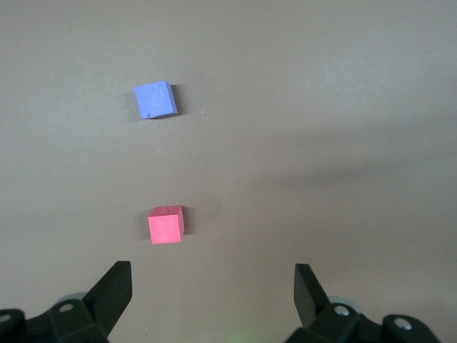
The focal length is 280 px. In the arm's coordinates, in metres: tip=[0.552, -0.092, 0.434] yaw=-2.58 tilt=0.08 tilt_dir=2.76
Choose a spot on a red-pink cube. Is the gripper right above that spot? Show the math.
Red-pink cube: at (166, 219)
Going straight down, the gripper lands at: (215, 172)
Offset right in the picture ≈ -0.102 m
Offset up in the picture ≈ -0.086 m
Picture right, in the arm's axes = (cos(yaw), sin(yaw)) = (cos(-2.58), sin(-2.58)) = (-0.846, -0.533)
Picture up, in the arm's axes = (-sin(yaw), cos(yaw)) = (0.533, -0.846)
Move = offset right × picture right + offset up × picture up = -0.102 × (-0.846, -0.533) + (-0.086) × (0.533, -0.846) = (0.040, 0.127) m
New position = tip + move = (0.552, -0.092) + (0.040, 0.127) = (0.592, 0.035) m
Length of the move = √(0.040² + 0.127²) = 0.133 m
Lined up (within 0.02 m)? 0.133 ≥ 0.02, so no
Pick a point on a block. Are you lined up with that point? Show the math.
Block: at (154, 96)
Going straight down, the gripper lands at: (215, 172)
Offset right in the picture ≈ -0.108 m
Offset up in the picture ≈ 0.152 m
Picture right, in the arm's axes = (cos(yaw), sin(yaw)) = (cos(-2.58), sin(-2.58)) = (-0.846, -0.533)
Picture up, in the arm's axes = (-sin(yaw), cos(yaw)) = (0.533, -0.846)
Move = offset right × picture right + offset up × picture up = -0.108 × (-0.846, -0.533) + 0.152 × (0.533, -0.846) = (0.172, -0.071) m
New position = tip + move = (0.552, -0.092) + (0.172, -0.071) = (0.724, -0.163) m
Length of the move = √(0.172² + (-0.071)²) = 0.186 m
Lined up (within 0.02 m)? 0.186 ≥ 0.02, so no
